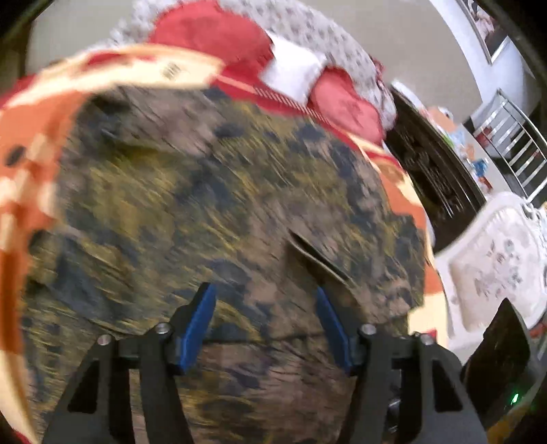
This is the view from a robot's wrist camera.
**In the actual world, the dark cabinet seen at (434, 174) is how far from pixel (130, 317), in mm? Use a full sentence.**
Pixel (130, 317) lies at a distance from the dark cabinet seen at (434, 174) of about 1264 millimeters.

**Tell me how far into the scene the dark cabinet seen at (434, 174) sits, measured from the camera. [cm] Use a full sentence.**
Looking through the camera, the dark cabinet seen at (434, 174) is about 80.4 centimeters away.

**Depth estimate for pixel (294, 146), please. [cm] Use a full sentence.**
The camera sees pixel (294, 146) at a depth of 21.4 centimeters.

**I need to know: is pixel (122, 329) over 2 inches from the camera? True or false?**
true

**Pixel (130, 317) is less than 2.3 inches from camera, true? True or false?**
false

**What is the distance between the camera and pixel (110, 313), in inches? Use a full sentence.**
Seen from the camera, pixel (110, 313) lies at a depth of 4.1 inches.

